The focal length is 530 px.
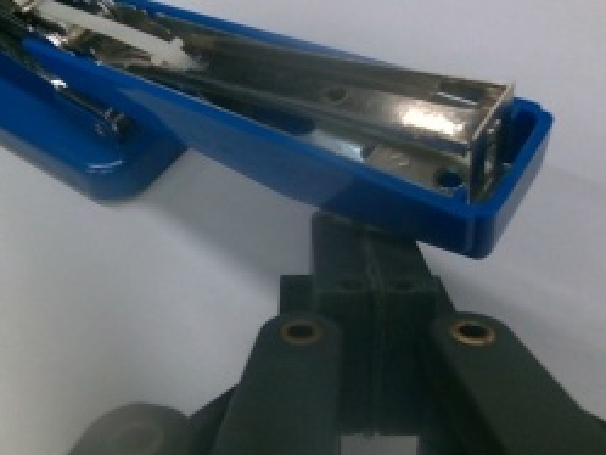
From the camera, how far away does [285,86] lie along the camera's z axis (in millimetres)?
90

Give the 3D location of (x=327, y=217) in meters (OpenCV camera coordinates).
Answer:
(0.004, -0.002, 0.098)

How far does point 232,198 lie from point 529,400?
0.090 metres

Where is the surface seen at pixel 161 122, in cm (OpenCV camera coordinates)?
(-3.1, -2.3, 11.5)

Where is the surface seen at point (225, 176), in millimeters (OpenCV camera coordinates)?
(-20, -13, 136)

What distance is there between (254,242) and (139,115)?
0.039 m

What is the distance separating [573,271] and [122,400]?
10.1cm

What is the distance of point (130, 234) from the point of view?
0.422 ft

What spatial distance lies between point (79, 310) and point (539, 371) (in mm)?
96

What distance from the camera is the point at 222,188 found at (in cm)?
13.5

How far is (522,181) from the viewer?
0.244 feet

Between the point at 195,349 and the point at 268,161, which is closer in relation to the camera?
the point at 268,161

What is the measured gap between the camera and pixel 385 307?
75mm

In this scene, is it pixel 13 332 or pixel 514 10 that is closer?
pixel 13 332

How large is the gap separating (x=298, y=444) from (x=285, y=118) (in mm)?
54

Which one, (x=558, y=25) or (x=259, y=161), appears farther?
(x=558, y=25)

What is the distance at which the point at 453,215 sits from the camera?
0.237 ft

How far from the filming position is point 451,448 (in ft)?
0.215

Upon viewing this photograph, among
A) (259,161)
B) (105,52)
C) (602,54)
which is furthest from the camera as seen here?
(602,54)

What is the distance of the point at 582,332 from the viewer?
0.110 meters

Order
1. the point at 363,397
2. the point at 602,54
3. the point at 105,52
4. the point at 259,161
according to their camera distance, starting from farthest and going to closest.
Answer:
the point at 602,54 > the point at 105,52 > the point at 259,161 > the point at 363,397

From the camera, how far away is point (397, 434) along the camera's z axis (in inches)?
3.03

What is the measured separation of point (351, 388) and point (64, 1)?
0.116 metres
